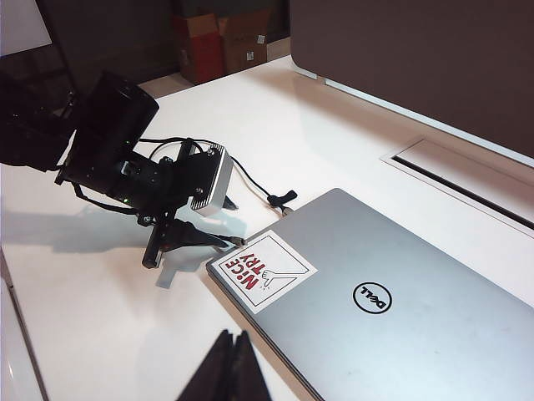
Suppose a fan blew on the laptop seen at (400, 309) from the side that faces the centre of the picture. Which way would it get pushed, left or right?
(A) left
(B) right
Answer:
(B)
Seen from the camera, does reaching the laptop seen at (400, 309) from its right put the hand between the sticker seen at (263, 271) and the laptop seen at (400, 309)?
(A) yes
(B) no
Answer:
(B)
